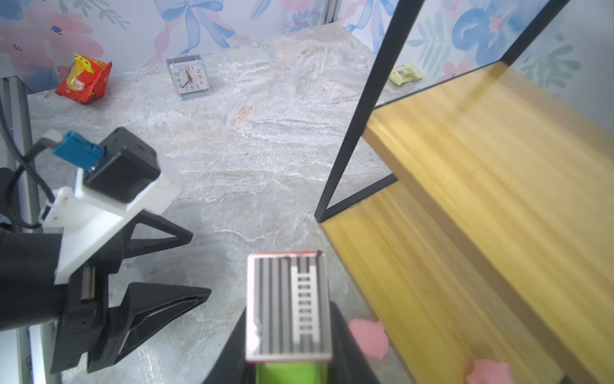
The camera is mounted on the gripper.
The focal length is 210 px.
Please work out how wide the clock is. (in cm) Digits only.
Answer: 5.9
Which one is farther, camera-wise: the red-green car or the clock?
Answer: clock
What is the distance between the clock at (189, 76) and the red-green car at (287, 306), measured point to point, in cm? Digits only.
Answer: 42.5
